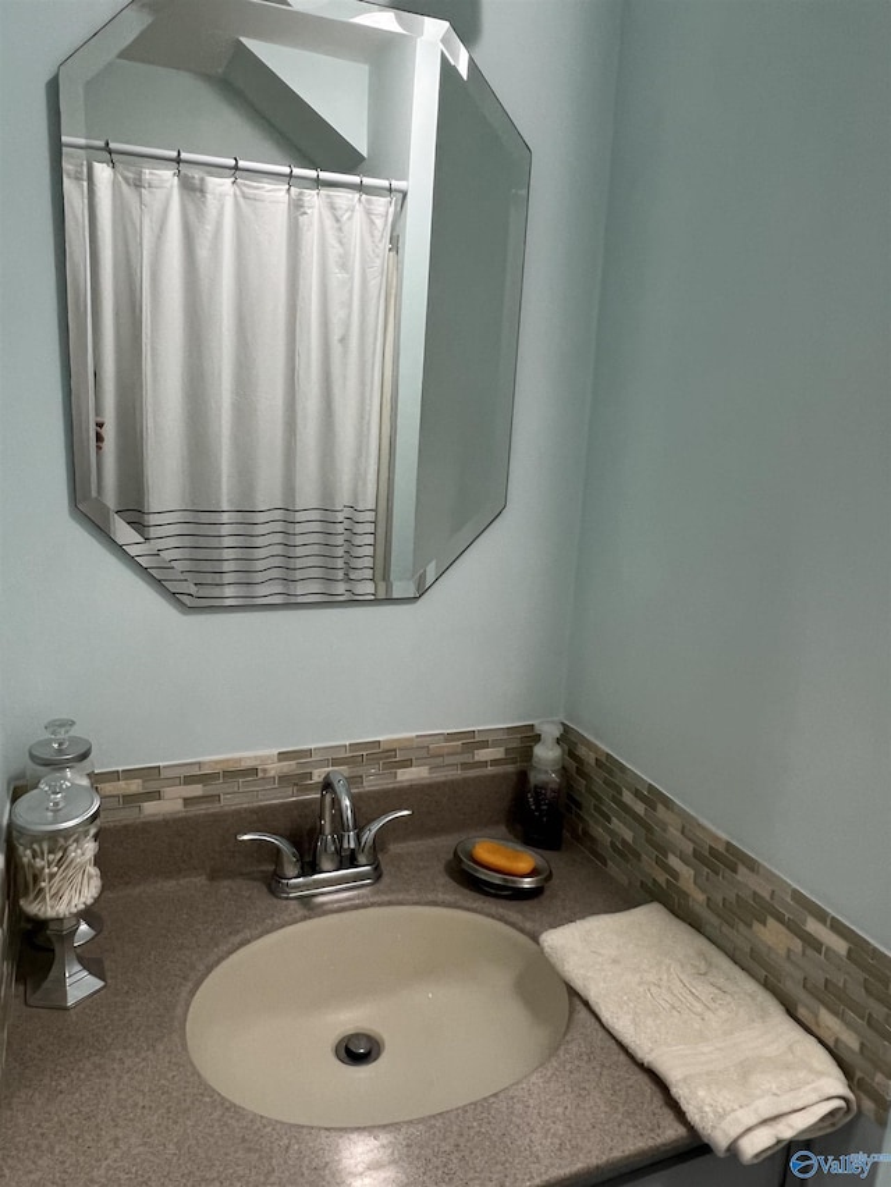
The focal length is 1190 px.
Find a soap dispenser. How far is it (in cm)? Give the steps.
Location: (545, 791)
Edge pixels: (540, 848), (549, 721)
Size in pixels = √((549 - 540)² + (848 - 721)²) = 127 px
Physical size ≈ 18.0 cm
Depth = focal length · physical size / size in pixels = 1190 · 18.0 / 127 = 168.7 cm
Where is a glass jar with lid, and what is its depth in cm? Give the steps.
Location: (56, 848)
Edge pixels: (54, 919), (57, 771)
Size in pixels = √((57 - 54)² + (919 - 771)²) = 148 px
Physical size ≈ 16.1 cm
Depth = focal length · physical size / size in pixels = 1190 · 16.1 / 148 = 129.5 cm
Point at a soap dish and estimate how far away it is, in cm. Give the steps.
Location: (499, 878)
Edge pixels: (455, 857), (549, 881)
Size in pixels = √((549 - 455)² + (881 - 857)²) = 97 px
Physical size ≈ 12.6 cm
Depth = focal length · physical size / size in pixels = 1190 · 12.6 / 97 = 154.6 cm
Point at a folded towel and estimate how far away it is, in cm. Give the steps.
Location: (702, 1029)
Edge pixels: (571, 923), (827, 1132)
Size in pixels = √((827 - 571)² + (1132 - 923)²) = 330 px
Physical size ≈ 36.1 cm
Depth = focal length · physical size / size in pixels = 1190 · 36.1 / 330 = 130.2 cm
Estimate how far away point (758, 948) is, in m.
1.364
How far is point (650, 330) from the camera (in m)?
1.517
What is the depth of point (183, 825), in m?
1.542
